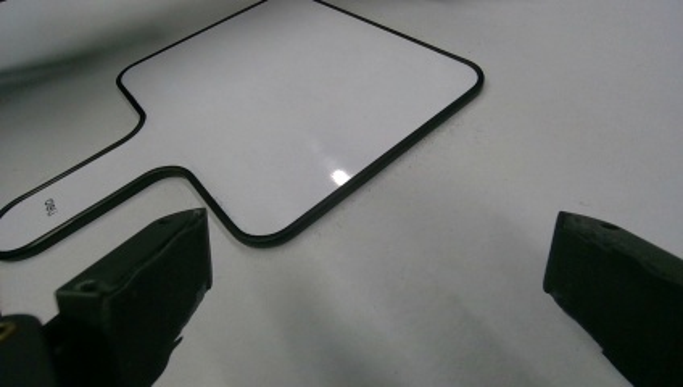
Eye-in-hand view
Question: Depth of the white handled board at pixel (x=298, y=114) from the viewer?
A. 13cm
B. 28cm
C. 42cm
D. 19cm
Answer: D

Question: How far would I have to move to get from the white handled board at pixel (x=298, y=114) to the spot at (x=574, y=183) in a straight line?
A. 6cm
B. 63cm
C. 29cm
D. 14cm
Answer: D

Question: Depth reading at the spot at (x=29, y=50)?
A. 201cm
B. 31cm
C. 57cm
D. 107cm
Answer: B

